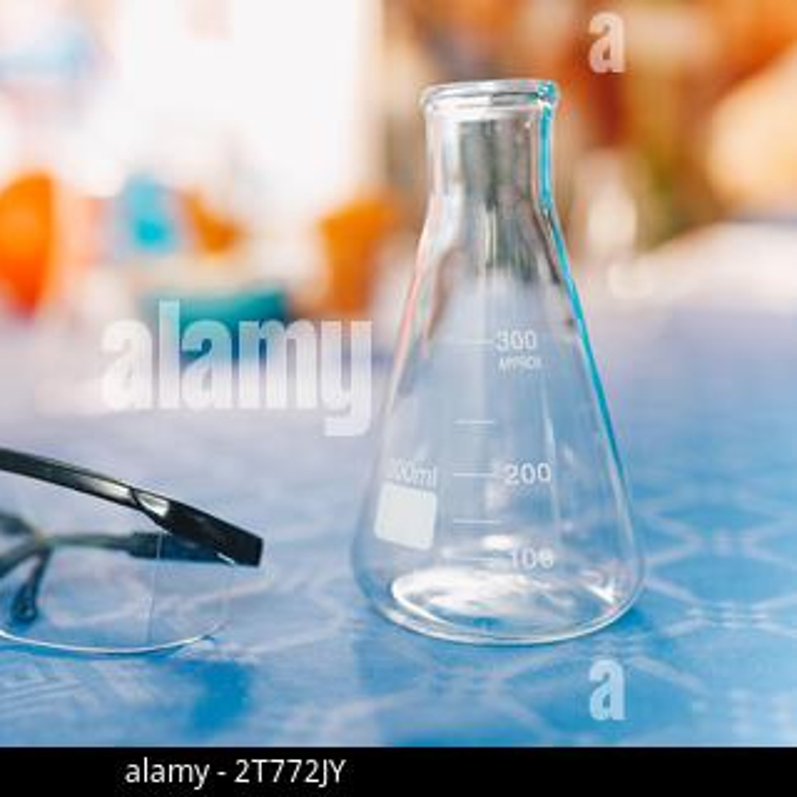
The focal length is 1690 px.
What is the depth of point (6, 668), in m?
0.461
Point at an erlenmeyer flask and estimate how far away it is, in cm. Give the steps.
Position in the image: (494, 404)
Endpoints: (489, 85), (504, 638)
Size in pixels = sqrt((504 - 489)^2 + (638 - 85)^2) = 553 px
Actual size ≈ 15.8 cm
Depth = focal length * actual size / size in pixels = 1690 * 15.8 / 553 = 48.3 cm
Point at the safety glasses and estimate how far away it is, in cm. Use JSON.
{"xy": [46, 549], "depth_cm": 51.3}
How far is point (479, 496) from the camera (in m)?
0.478
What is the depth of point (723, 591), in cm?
49.2
